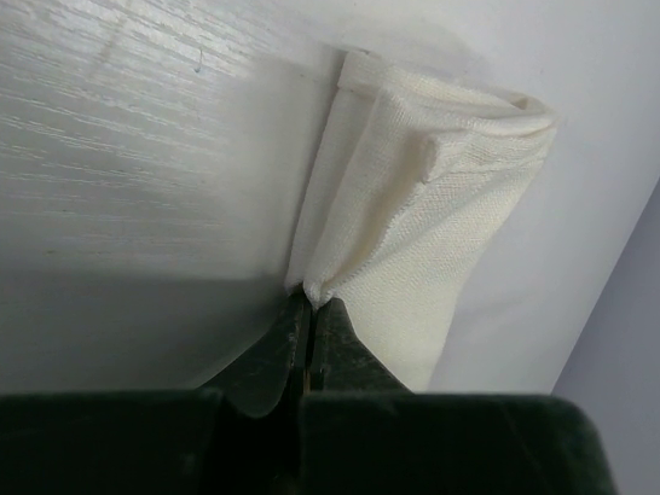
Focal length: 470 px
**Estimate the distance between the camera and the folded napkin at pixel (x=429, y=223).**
Around 16.2cm

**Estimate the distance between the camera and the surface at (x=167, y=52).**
Around 9.0cm

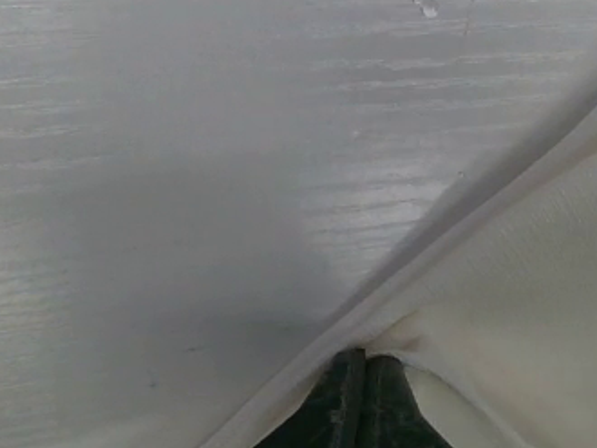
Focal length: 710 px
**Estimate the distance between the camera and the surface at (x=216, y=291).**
Around 14.4cm

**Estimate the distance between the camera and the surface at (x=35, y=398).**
Around 14.6cm

